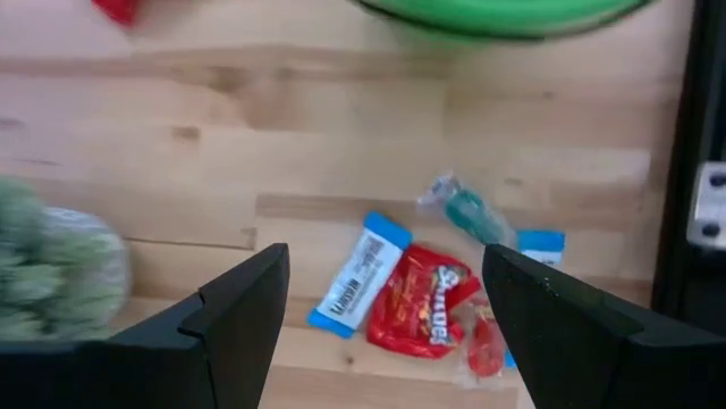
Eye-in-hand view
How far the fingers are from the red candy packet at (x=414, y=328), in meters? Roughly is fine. 0.17
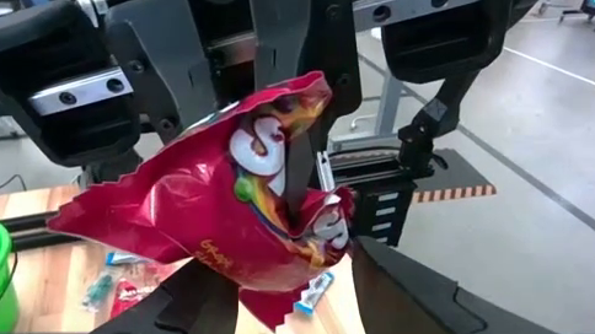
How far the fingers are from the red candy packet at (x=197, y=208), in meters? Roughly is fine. 0.05
